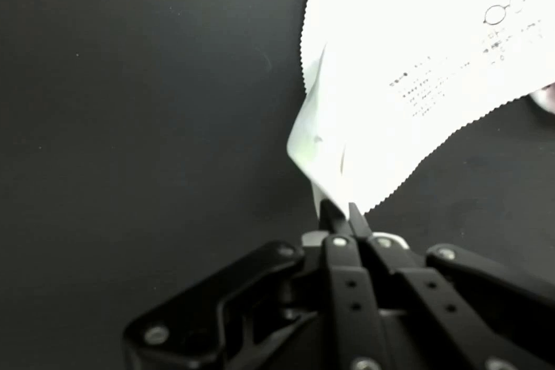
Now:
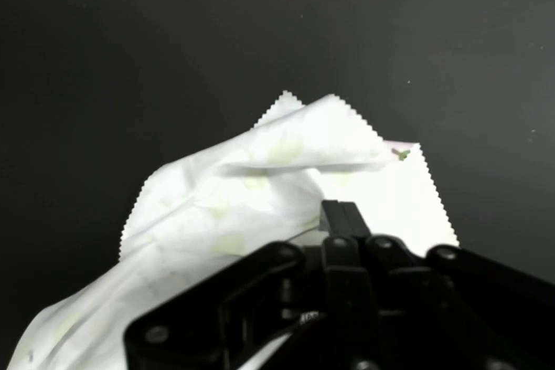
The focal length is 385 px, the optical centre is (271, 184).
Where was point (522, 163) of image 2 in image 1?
out of view
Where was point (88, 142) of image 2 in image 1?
out of view
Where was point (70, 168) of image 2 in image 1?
[236, 10]
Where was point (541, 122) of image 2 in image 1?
out of view
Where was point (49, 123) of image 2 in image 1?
out of view
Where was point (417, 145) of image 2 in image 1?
out of view
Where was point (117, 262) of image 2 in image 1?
[299, 76]
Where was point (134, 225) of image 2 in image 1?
[307, 36]
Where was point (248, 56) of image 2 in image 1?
out of view
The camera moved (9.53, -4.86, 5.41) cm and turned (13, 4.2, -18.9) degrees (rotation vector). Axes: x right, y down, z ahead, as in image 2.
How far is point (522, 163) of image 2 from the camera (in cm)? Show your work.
In image 1: out of view, so can't triangulate
Estimated depth: about 20.1 cm
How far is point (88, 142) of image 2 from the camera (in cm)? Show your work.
In image 1: out of view, so can't triangulate
Estimated depth: about 20.6 cm
